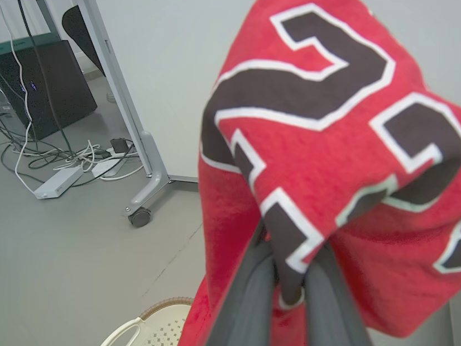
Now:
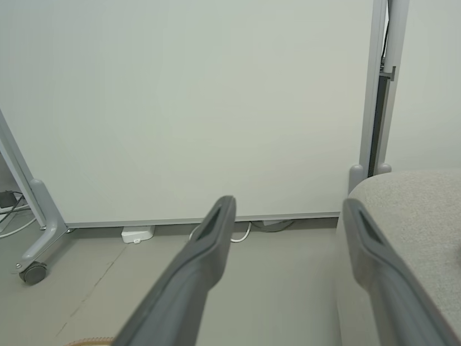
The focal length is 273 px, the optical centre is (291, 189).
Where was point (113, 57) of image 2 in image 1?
[225, 6]
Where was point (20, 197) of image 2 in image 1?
[131, 144]
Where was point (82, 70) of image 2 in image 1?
[193, 20]
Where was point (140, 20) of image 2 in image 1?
out of view
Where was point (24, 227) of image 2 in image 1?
[133, 173]
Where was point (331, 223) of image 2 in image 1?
hidden
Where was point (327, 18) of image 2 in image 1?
out of view
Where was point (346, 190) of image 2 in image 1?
out of view
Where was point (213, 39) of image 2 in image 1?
out of view
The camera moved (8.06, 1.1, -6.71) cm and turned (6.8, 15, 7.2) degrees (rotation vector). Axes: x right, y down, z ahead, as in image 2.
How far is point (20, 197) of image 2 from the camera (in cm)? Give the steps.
In image 1: (131, 144)
Lens distortion: too large to triangulate
Depth by eye ≈ 113.3 cm
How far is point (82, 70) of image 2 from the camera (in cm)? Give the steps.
In image 1: (193, 20)
Lens distortion: too large to triangulate
Depth by eye ≈ 64.1 cm
